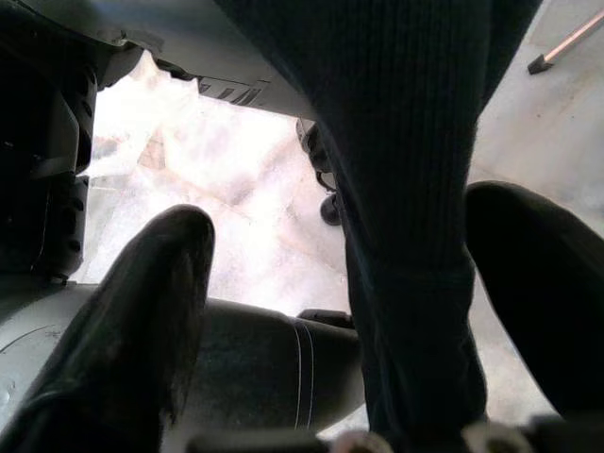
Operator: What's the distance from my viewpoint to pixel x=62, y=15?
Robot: 0.212 m.
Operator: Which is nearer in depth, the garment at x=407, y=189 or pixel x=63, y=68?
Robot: The garment at x=407, y=189.
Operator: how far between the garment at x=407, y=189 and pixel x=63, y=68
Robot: 0.242 m.
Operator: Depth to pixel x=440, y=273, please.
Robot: 0.068 m.
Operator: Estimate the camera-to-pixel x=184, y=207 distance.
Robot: 0.098 m.
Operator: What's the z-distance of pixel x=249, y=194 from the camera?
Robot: 0.870 m.
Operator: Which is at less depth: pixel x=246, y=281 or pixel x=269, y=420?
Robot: Pixel x=269, y=420.
